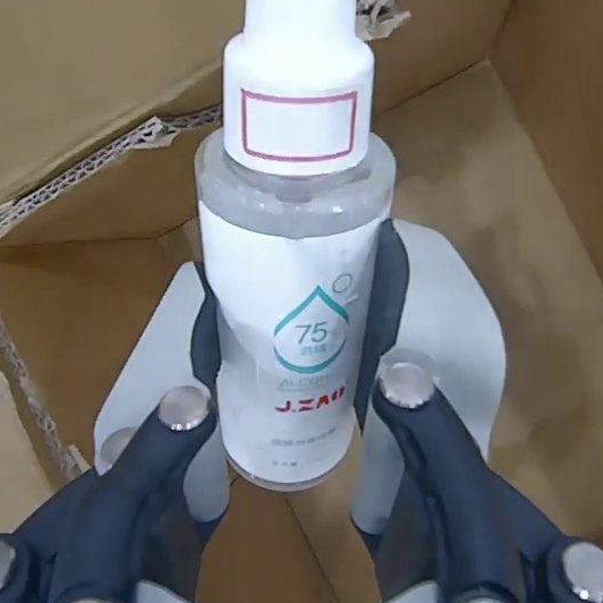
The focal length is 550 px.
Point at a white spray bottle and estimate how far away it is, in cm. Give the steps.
Pixel: (296, 181)
Edge pixels: (197, 180), (393, 180)
Size in pixels = 393 - 197 = 196 px
Actual size: about 3.6 cm
Depth = focal length * actual size / size in pixels = 550 * 3.6 / 196 = 10.1 cm
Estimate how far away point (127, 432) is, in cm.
8.6
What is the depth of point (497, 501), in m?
0.072
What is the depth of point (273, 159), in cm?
9.3
